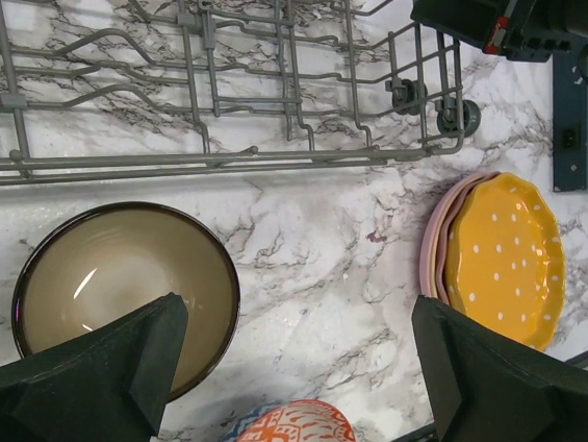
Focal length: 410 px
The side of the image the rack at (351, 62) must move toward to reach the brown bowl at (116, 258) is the left.
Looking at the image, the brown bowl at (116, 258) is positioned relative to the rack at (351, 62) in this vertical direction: down.
